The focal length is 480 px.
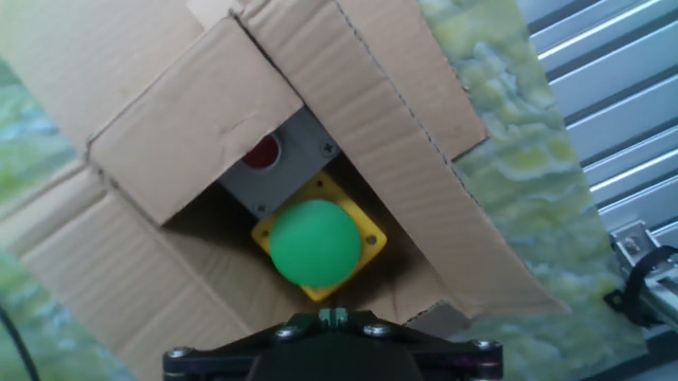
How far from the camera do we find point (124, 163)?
0.756 ft

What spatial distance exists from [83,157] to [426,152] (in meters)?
0.161

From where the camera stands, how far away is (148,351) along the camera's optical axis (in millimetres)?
240

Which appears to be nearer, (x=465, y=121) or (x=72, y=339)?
(x=465, y=121)

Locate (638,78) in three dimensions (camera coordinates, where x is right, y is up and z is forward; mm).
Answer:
(224, 81, 363)

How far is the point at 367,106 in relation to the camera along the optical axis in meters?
0.195

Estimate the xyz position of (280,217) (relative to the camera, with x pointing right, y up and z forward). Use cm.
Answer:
(-3.8, -1.9, 29.4)

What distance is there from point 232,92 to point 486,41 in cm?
21.6

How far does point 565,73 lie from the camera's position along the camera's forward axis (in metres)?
0.362

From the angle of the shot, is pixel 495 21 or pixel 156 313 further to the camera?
pixel 495 21

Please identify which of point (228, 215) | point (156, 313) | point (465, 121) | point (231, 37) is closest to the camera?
point (231, 37)

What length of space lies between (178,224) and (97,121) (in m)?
0.157

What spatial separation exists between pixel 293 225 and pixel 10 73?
25.7cm

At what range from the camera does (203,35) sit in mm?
215

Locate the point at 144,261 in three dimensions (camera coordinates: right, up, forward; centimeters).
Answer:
(-9.8, -3.8, 23.9)

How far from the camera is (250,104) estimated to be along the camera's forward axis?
0.223m

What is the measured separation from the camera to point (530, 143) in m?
0.374

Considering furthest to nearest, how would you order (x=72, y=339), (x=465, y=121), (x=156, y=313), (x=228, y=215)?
1. (x=72, y=339)
2. (x=465, y=121)
3. (x=228, y=215)
4. (x=156, y=313)

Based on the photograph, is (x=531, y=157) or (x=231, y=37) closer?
(x=231, y=37)

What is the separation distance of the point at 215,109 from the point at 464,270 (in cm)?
14.1

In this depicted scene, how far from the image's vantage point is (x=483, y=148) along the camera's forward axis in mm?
375

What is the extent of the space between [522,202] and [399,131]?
9.12 inches

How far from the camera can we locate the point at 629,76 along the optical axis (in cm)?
36.3
